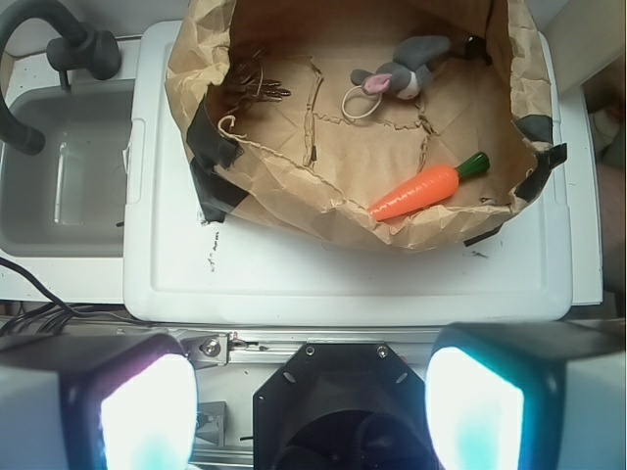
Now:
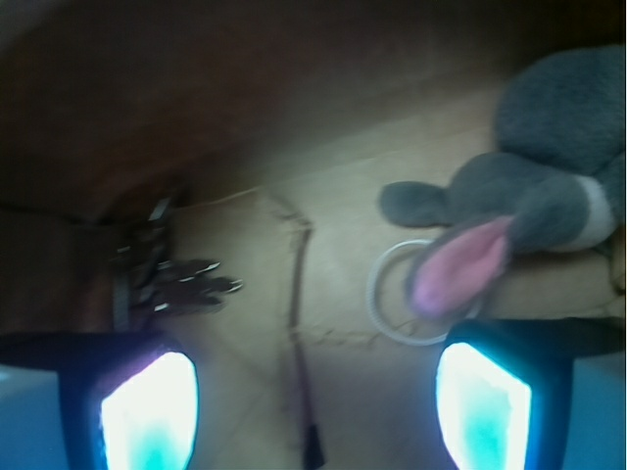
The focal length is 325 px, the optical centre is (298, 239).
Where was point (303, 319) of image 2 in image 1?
[315, 109]
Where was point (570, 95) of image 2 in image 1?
[412, 47]
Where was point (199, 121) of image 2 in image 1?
[291, 21]
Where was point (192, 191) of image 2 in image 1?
[272, 51]
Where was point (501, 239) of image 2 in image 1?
[388, 80]
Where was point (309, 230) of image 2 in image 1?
[322, 78]
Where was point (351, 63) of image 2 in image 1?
[354, 21]
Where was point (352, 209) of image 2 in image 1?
[340, 75]
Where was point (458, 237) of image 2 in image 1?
[377, 75]
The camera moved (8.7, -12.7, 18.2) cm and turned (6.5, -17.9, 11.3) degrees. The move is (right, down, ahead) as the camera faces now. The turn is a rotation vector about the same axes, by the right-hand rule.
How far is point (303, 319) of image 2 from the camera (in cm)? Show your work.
Match in image 1: (315, 109)
Lens distortion: small
With the camera's turn undone = (315, 109) rotated by (-6.5, 17.9, -11.3) degrees = (395, 133)
Disparity in y = 133 - 319 = -186 px
Pixels from centre = 133 - 239 = -106 px
Depth = (focal length · move down - pixels from centre · move ahead) / disparity = (325 · (-12.7) - (-106) · 18.2) / (-186) = (-4127.5 - (-1929.2)) / (-186) = -2198.3 / (-186) = 11.8 cm
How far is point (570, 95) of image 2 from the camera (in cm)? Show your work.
Match in image 1: (412, 47)
Lens distortion: too large to triangulate
Estimated depth ≈ 6.2 cm
